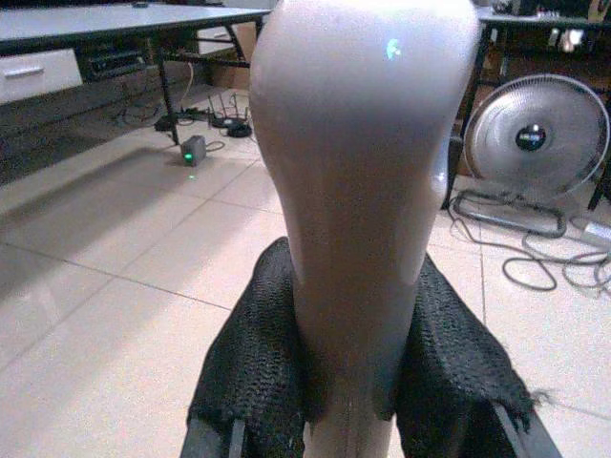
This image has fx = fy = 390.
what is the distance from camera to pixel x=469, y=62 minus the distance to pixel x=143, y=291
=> -0.976 m.
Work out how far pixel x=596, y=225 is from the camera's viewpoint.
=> 1.297 m.
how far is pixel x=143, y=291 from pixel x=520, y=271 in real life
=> 1.065 m.
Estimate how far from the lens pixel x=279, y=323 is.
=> 0.062 m.
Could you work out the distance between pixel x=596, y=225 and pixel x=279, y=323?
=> 1.572 m.
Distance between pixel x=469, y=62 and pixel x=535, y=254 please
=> 1.325 m.
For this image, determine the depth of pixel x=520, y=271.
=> 1.127 m.
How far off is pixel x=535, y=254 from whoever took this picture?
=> 1.200 m.
